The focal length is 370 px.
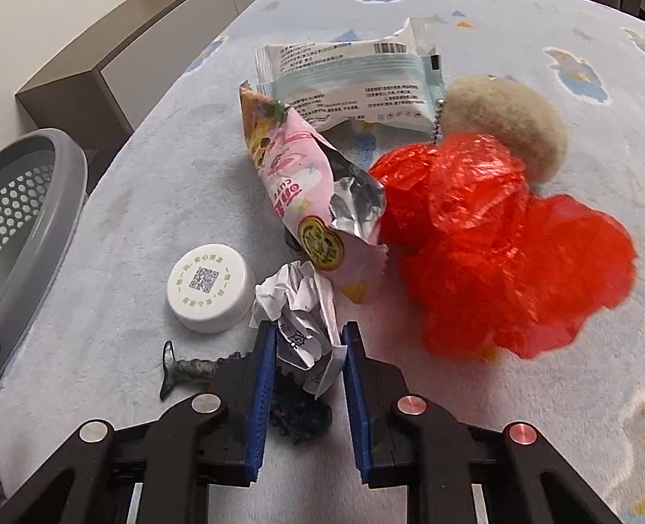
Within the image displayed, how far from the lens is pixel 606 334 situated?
12.5 centimetres

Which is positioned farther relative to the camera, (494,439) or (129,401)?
(129,401)

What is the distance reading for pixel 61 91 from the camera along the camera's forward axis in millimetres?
529

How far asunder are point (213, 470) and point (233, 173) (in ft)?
0.543

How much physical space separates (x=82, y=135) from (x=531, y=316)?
0.856 metres

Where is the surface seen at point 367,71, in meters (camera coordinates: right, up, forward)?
(0.024, 0.101, 0.174)

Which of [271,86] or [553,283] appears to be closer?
[553,283]

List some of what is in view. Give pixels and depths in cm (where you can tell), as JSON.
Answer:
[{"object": "worktop", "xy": [603, 441]}, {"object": "QR code", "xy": [205, 284], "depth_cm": 15.0}]

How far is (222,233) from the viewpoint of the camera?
177 millimetres

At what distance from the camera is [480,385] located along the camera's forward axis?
126mm

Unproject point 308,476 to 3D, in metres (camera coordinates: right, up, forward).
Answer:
(-0.004, -0.078, 0.116)

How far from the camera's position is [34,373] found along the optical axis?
145 millimetres

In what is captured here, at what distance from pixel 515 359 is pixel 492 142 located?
0.276ft

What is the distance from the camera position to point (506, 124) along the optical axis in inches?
4.85

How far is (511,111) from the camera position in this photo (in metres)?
0.123

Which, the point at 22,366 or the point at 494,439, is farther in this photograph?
the point at 22,366

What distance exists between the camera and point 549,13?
292mm

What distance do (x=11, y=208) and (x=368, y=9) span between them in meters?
0.442
